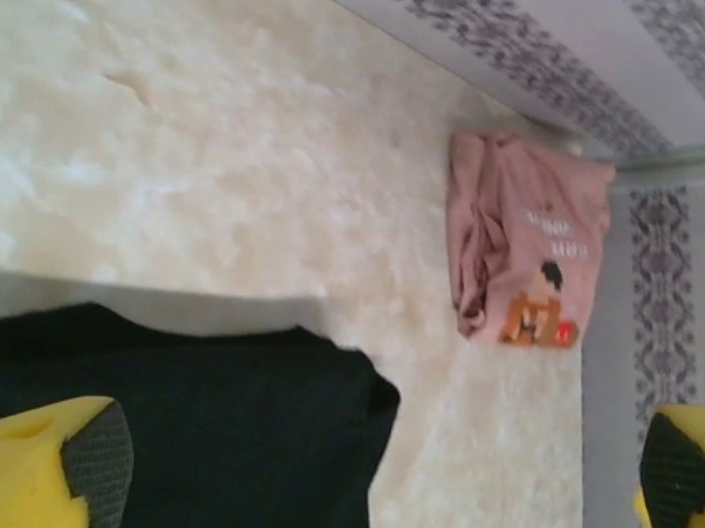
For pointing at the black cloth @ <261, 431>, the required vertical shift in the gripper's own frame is down.
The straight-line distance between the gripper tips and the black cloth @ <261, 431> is 28.9 cm.
